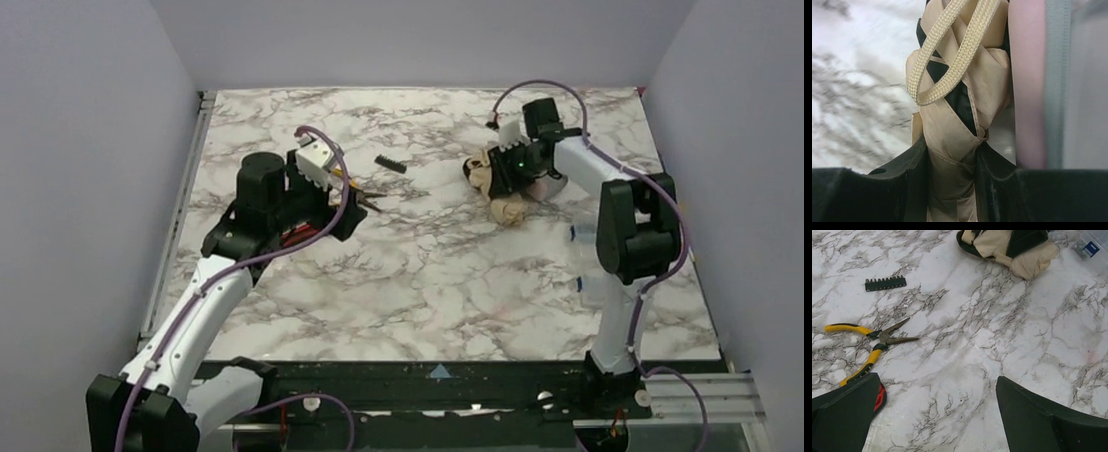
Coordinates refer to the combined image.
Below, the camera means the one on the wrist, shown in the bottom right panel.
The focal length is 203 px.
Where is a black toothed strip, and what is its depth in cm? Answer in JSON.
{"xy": [885, 282], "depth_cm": 39.0}
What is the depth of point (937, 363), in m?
0.362
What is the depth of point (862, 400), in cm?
12.0
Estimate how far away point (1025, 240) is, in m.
0.356
